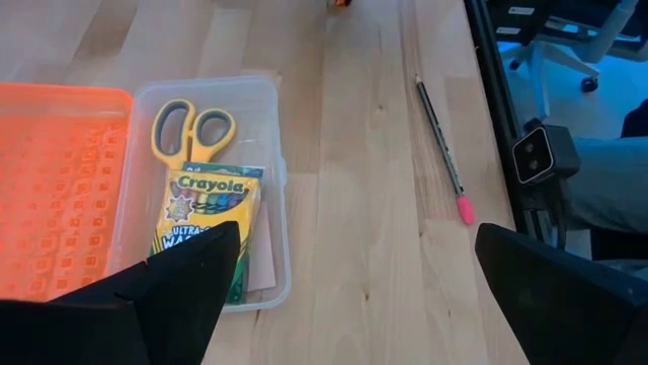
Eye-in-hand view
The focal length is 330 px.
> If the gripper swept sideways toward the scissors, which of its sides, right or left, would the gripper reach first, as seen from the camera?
Right.
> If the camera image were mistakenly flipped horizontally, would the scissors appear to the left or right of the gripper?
Right.
